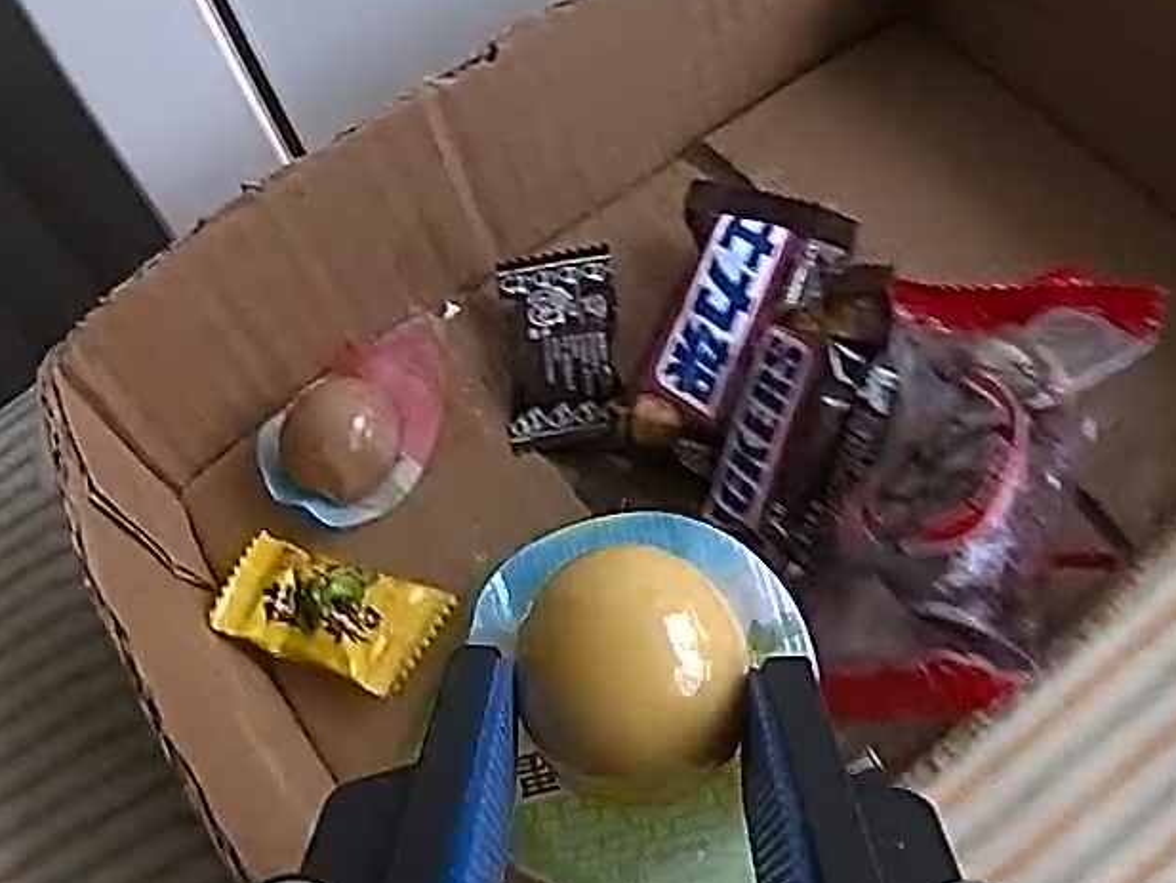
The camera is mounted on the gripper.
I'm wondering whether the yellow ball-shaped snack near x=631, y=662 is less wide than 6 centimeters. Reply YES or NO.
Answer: YES
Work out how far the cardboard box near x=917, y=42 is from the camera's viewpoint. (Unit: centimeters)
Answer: Close to 31.5 centimeters.
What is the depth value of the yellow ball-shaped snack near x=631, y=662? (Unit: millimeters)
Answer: The camera is 115 millimeters from the yellow ball-shaped snack near x=631, y=662.
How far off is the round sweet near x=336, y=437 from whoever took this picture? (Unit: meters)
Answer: That's 0.262 meters.
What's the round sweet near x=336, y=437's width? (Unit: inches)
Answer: 1.2 inches or so.
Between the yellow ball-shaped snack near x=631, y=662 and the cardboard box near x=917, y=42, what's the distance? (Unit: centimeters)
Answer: About 25.3 centimeters apart.
